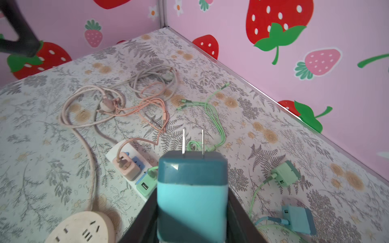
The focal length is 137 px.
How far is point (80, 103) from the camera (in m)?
0.395
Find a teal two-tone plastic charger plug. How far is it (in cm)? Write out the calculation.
Location: (192, 189)
Edges: (157, 185), (228, 187)
Apparent size = √((228 - 157)² + (187 - 185)²) = 71 px
Physical size ≈ 4.0 cm
Depth = focal length · physical size / apparent size = 137 · 4.0 / 71 = 7.7 cm
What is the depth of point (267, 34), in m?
0.410
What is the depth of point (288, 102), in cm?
46.1
